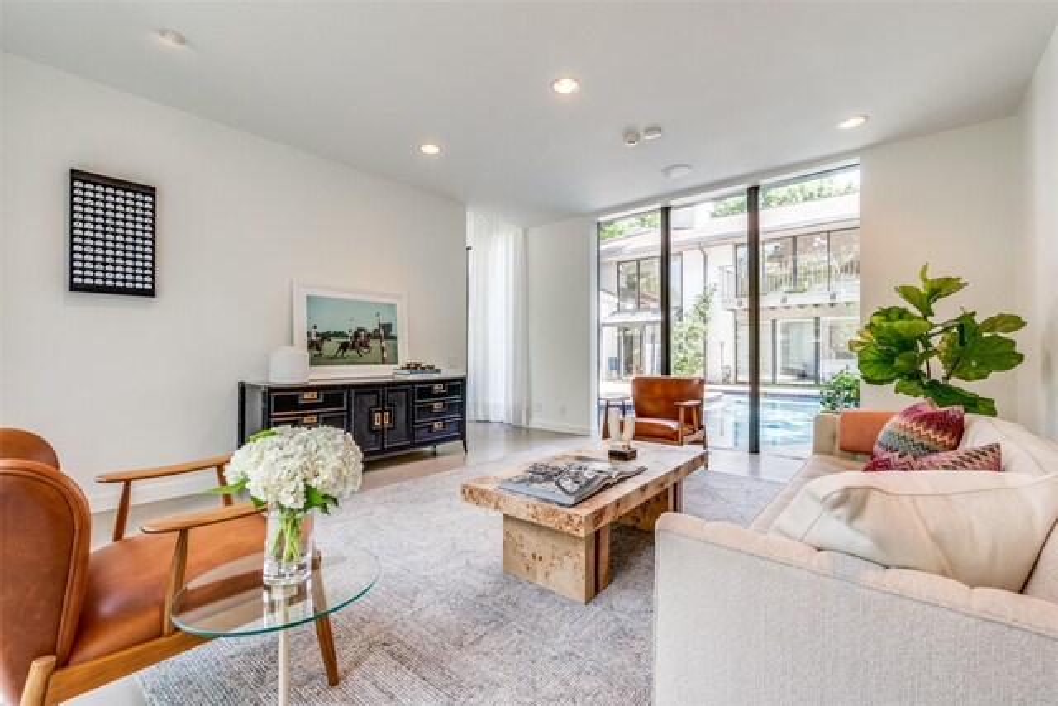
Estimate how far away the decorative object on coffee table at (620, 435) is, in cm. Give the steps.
Endpoints: (618, 409), (618, 460)
True span ≈ 28.9 cm
Apparent span = 460 - 409 = 51 px
Focal length ≈ 450 px
Distance = focal length * true span / apparent span = 450 * 28.9 / 51 = 255.0 cm
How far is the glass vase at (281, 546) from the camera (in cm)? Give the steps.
Endpoints: (278, 510), (274, 587)
True span ≈ 21.2 cm
Apparent span = sqrt((278 - 274)^2 + (587 - 510)^2) = 77 px
Distance = focal length * true span / apparent span = 450 * 21.2 / 77 = 123.9 cm
